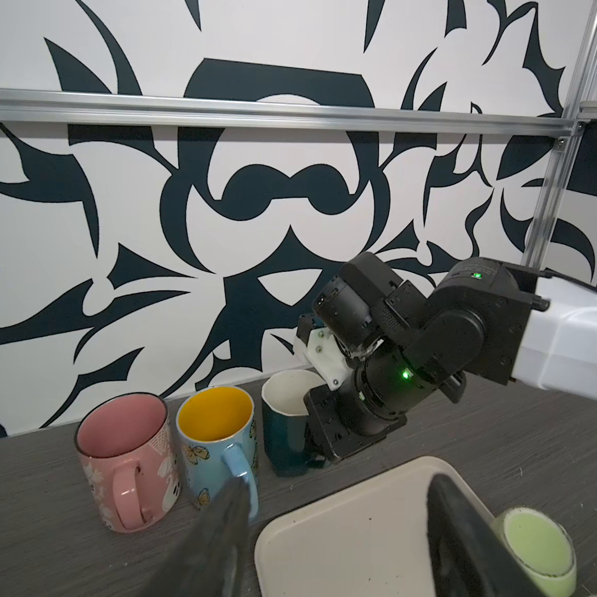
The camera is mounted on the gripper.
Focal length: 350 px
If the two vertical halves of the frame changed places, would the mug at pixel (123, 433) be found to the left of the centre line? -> no
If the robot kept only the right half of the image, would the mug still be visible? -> no
